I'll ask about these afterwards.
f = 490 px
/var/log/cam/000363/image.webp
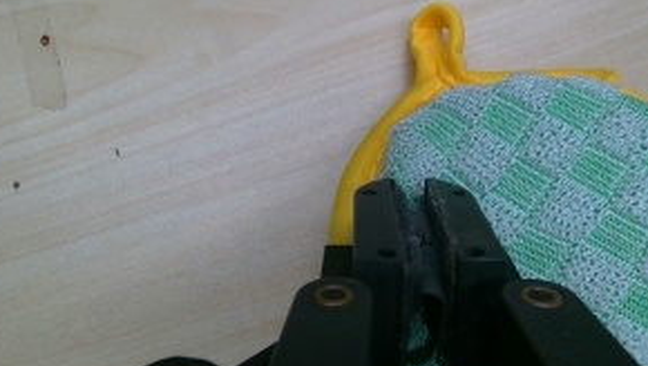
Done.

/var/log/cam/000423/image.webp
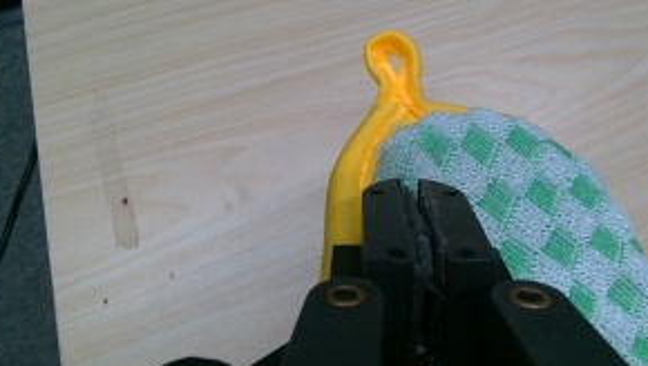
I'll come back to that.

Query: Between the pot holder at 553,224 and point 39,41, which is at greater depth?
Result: point 39,41
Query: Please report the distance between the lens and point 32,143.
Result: 111.9 centimeters
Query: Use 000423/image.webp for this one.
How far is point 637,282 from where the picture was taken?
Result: 13.7 centimeters
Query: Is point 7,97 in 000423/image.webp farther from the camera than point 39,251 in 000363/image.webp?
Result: yes
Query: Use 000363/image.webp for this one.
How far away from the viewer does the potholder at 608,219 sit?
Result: 10.2 centimeters
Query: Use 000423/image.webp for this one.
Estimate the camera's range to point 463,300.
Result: 7.8 centimeters
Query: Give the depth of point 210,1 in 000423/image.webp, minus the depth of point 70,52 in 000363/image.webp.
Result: 12.8 centimeters
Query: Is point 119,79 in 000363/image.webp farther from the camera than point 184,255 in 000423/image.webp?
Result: no
